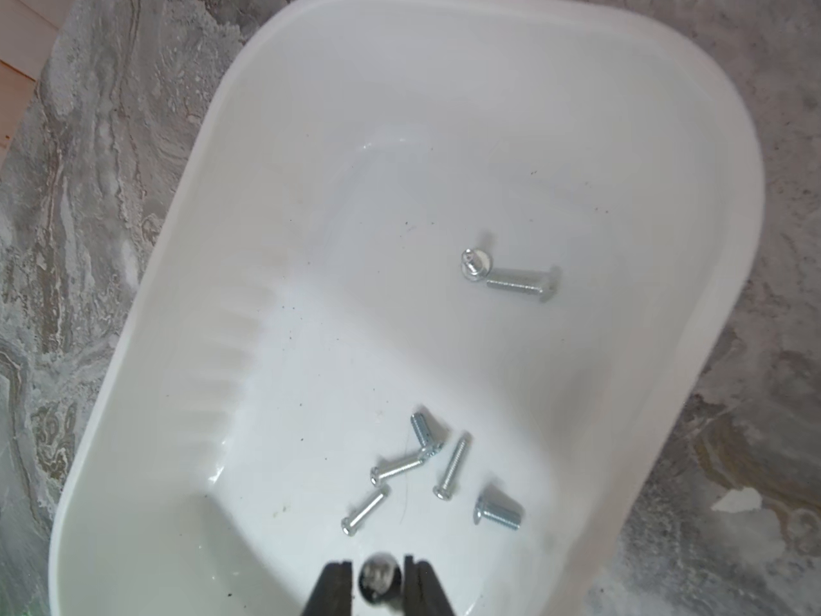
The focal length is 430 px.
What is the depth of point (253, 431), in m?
0.206
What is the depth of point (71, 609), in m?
0.142
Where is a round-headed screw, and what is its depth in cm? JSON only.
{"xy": [489, 510], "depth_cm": 15.9}
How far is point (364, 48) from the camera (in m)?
0.154
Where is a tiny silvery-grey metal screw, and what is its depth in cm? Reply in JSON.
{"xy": [352, 521], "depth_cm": 18.0}
